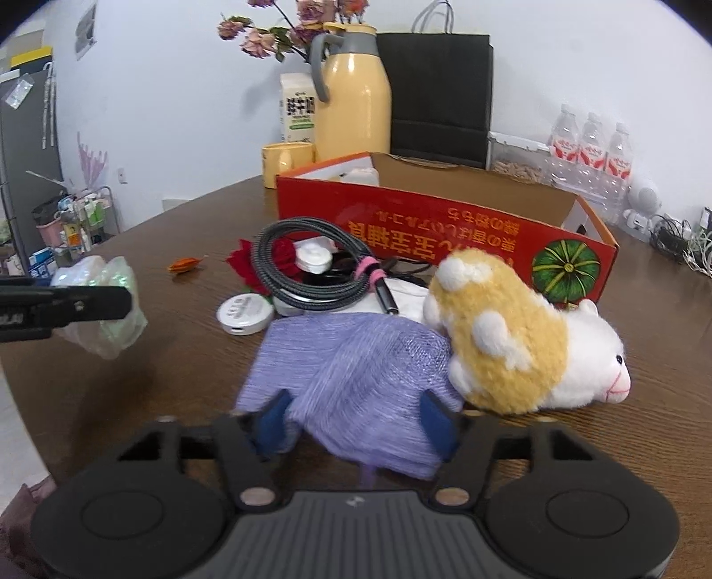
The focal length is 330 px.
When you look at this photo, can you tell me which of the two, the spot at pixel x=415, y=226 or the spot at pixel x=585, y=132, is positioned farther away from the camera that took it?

The spot at pixel x=585, y=132

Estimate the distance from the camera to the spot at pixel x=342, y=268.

25.5 cm

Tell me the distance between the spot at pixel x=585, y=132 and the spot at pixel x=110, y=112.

186.2 cm

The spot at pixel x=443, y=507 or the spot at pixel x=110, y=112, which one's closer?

The spot at pixel x=443, y=507

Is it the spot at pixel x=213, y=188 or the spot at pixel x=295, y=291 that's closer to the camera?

The spot at pixel x=295, y=291

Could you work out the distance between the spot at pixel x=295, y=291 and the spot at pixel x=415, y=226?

12.7 cm

